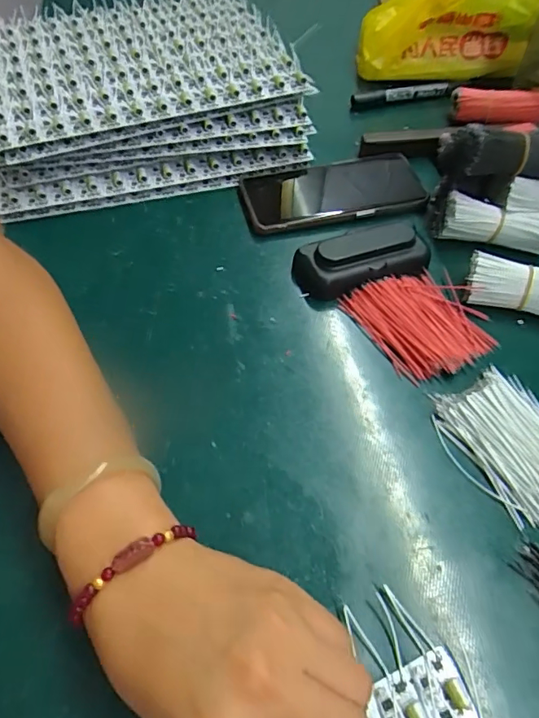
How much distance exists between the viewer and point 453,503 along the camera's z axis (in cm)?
29.5

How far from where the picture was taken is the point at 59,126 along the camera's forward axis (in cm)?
41.0

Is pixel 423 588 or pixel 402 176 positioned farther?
pixel 402 176

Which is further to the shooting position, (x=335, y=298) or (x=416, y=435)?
(x=335, y=298)

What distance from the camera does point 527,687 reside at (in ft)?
0.795

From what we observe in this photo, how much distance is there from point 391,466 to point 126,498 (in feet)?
0.534

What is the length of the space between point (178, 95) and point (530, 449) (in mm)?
403

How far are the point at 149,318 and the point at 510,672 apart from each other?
1.018 ft

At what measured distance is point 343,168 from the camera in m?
0.491

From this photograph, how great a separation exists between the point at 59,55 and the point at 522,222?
17.78 inches

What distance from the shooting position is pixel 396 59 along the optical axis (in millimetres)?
534

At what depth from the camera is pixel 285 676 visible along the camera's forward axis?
18.0 centimetres

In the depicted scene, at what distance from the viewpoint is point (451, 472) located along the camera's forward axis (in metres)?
0.307

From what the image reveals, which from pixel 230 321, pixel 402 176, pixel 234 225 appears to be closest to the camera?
pixel 230 321

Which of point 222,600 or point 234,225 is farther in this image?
point 234,225

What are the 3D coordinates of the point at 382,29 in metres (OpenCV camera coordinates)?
(0.119, -0.348, 0.521)

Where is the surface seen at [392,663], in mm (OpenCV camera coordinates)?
(62, 154, 248)

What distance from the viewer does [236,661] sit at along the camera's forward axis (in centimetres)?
17.7

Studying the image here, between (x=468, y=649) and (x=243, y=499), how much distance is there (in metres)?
0.140

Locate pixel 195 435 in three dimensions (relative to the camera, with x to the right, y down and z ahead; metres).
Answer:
(-0.048, 0.050, 0.319)

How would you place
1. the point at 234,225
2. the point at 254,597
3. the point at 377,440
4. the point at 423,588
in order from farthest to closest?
the point at 234,225 > the point at 377,440 > the point at 423,588 > the point at 254,597

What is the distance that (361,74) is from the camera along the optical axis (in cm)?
55.9

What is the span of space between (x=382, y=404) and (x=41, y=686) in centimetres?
24.6
